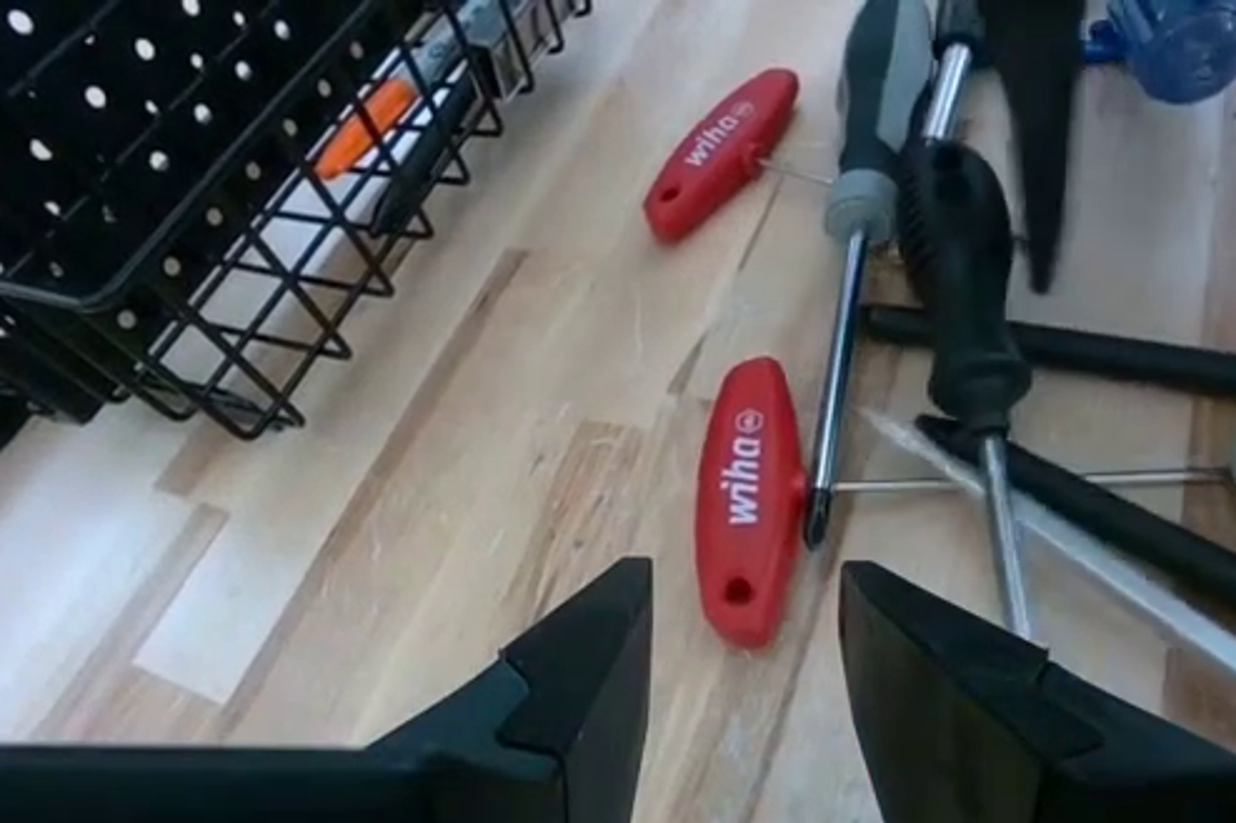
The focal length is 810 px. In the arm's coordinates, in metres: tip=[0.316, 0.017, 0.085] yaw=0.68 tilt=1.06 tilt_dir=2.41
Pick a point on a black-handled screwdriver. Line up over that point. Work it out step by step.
Black-handled screwdriver: at (957, 238)
Where the gripper would land: (826, 781)
Offset right in the image ≈ 0.051 m
Offset up in the image ≈ 0.117 m
Image right, in the arm's axes = (cos(yaw), sin(yaw)) = (cos(0.68), sin(0.68)) = (0.778, 0.629)
Image up, in the arm's axes = (-sin(yaw), cos(yaw)) = (-0.629, 0.778)
Move = offset right * image right + offset up * image up = 0.051 * (0.778, 0.629) + 0.117 * (-0.629, 0.778) = (-0.034, 0.123) m
New position = tip + move = (0.316, 0.017) + (-0.034, 0.123) = (0.282, 0.140) m
Length of the move = sqrt((-0.034)^2 + 0.123^2) = 0.128 m
Lined up before the move (within 0.02 m)? 0.128 >= 0.02, so no
